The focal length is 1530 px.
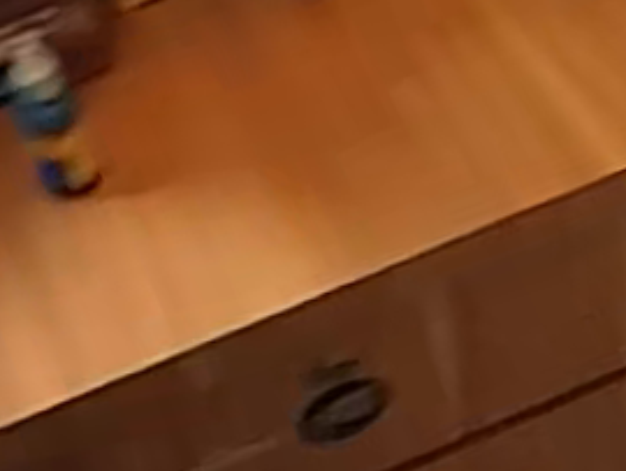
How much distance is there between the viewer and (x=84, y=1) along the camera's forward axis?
73.2 centimetres

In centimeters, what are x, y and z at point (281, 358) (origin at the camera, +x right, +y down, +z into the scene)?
(-1.4, 5.5, 69.6)

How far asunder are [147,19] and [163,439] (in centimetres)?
22.1

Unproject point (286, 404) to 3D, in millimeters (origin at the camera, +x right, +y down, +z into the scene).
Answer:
(-13, 80, 725)

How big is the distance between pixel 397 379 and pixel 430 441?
2.35 inches

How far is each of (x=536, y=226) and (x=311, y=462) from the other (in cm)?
16.9

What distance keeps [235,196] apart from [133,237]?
5.1cm

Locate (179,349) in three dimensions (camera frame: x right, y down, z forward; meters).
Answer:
(-0.057, 0.048, 0.655)

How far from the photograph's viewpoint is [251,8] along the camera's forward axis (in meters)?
0.784

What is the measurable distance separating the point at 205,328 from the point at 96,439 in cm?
7.6

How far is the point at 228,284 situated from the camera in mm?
666

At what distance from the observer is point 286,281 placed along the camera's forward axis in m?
0.661

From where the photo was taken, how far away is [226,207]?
70.1 centimetres

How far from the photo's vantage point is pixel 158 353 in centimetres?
64.8

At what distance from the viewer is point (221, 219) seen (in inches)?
27.42

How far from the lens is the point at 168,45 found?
0.772 m

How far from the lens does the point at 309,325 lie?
0.684 metres

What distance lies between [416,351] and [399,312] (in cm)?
3.7
